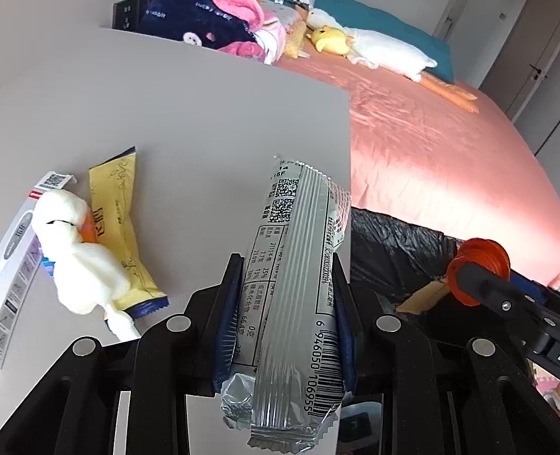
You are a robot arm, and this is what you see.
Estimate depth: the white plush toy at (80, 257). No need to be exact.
Around 15 cm
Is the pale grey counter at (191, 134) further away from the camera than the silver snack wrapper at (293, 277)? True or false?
True
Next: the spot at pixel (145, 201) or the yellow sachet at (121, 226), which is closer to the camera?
The yellow sachet at (121, 226)
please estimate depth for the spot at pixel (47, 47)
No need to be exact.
Around 33 cm
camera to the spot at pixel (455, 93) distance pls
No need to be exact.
Around 147 cm
